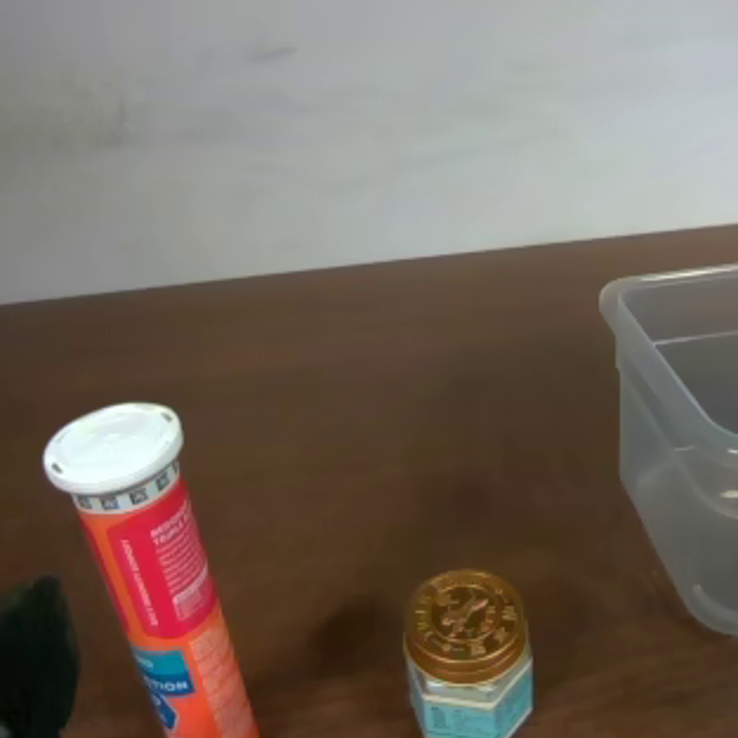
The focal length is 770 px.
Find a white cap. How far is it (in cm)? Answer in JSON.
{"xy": [114, 446], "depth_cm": 19.7}
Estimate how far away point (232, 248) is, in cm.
60.9
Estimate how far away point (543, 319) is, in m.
0.529
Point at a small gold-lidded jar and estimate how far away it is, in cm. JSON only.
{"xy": [465, 614], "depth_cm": 24.6}
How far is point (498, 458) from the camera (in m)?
0.399
